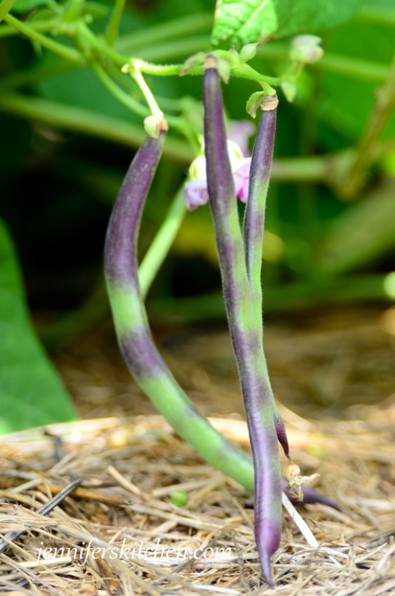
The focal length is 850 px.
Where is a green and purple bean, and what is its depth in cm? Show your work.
Location: (238, 312)
Opposite edges: (206, 60), (267, 580)
Size in the image = sqrt((267 - 206)**2 + (580 - 60)**2) = 524 px
Real size ~ 13.2 cm
Distance from the camera = focal length * real size / size in the image = 850 * 13.2 / 524 = 21.4 cm
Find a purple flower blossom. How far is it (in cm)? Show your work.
Location: (238, 170)
Opposite edges: (185, 203), (251, 131)
Size in the image = sqrt((251 - 185)**2 + (203 - 131)**2) = 98 px
Real size ~ 2.7 cm
Distance from the camera = focal length * real size / size in the image = 850 * 2.7 / 98 = 23.4 cm
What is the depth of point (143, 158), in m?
0.222
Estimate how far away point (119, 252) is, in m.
0.226
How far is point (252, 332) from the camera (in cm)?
20.8
